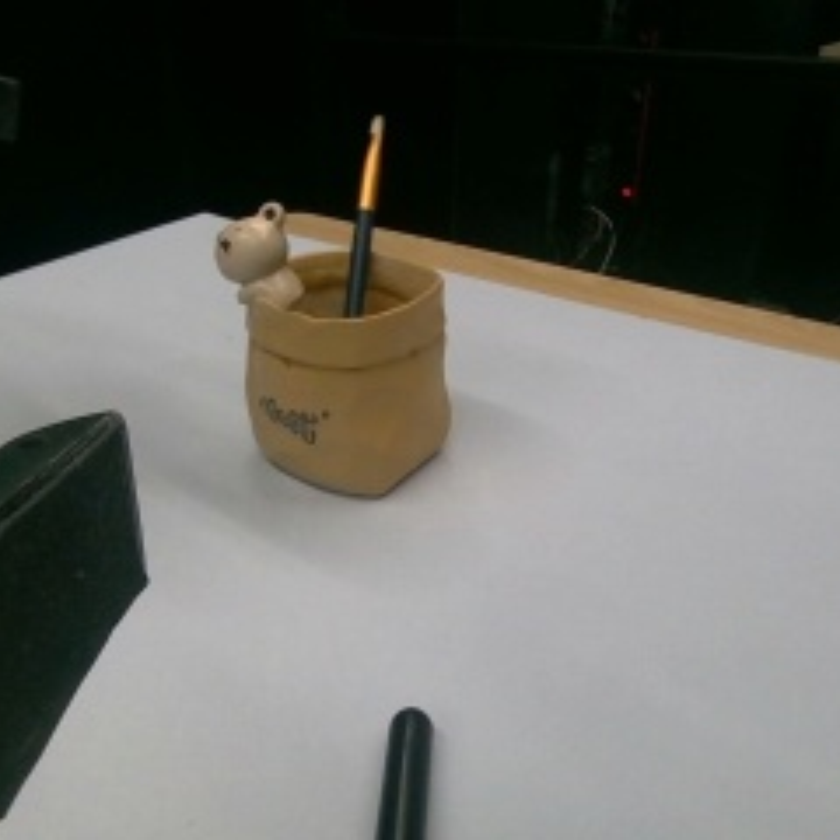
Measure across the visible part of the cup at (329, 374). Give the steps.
Actual size ≈ 7.6 cm
Opposite edges: (246, 374), (442, 374)
Size in pixels = 442 − 246 = 196 px
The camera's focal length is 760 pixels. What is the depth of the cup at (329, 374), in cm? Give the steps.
Depth = focal length × actual size ÷ size in pixels = 760 × 7.6 ÷ 196 = 29.5 cm
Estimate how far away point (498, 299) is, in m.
0.475
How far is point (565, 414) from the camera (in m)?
0.351
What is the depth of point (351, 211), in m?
1.564
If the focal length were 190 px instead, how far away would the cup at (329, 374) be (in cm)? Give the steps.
Depth = focal length × actual size ÷ size in pixels = 190 × 7.6 ÷ 196 = 7.4 cm
